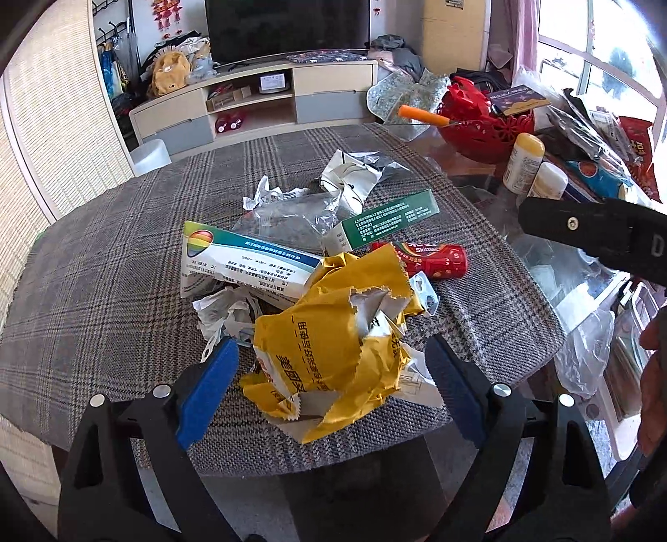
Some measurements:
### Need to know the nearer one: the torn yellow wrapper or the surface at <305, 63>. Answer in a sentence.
Of the torn yellow wrapper and the surface at <305, 63>, the camera is closer to the torn yellow wrapper.

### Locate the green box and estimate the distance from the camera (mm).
<388, 221>, 199 millimeters

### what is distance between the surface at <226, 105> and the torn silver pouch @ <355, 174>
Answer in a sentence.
The surface at <226, 105> and the torn silver pouch @ <355, 174> sit about 1370 millimeters from each other.

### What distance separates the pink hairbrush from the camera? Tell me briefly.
I don't see any pink hairbrush in this image.

